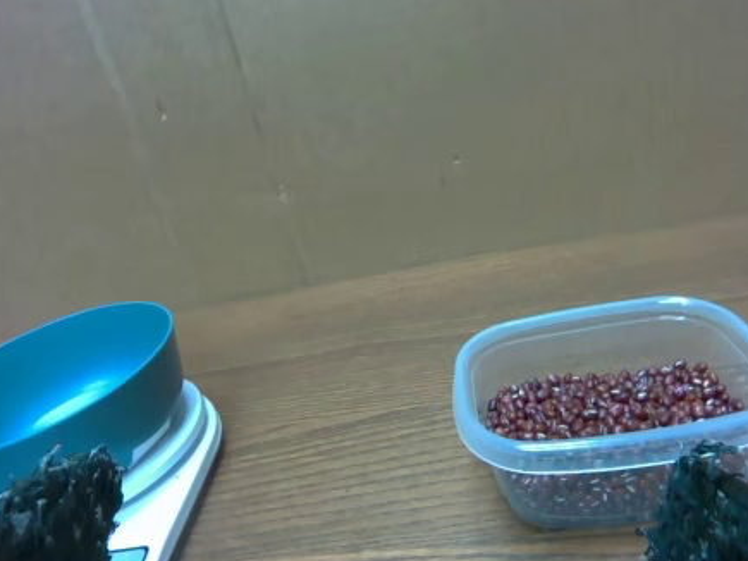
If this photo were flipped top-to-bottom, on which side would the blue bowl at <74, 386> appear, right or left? left
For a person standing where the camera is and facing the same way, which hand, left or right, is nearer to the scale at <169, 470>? left
